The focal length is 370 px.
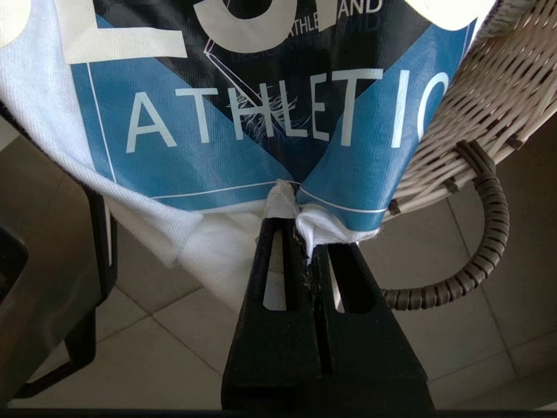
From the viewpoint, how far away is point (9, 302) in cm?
33.7

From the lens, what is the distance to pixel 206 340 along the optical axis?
745 mm

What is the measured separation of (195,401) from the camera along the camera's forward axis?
86.1cm

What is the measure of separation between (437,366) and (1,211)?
2.982ft

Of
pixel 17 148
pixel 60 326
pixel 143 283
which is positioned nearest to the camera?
pixel 17 148

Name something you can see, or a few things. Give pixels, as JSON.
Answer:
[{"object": "ribbed loop handle", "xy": [487, 232]}]

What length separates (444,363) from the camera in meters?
0.873

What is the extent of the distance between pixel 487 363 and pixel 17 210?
99.2cm

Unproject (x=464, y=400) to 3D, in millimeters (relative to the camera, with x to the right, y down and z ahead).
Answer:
(482, 497, 980)

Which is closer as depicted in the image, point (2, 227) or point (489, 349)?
point (2, 227)

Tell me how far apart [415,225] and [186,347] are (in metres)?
0.501

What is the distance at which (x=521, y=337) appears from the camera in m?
0.848

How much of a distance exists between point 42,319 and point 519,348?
958mm

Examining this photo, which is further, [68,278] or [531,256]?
[531,256]

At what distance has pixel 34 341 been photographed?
0.375 meters

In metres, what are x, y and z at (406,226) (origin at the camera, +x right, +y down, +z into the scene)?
(0.216, 0.029, 0.645)

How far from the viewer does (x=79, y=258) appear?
0.328 meters

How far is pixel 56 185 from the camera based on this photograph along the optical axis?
11.01 inches
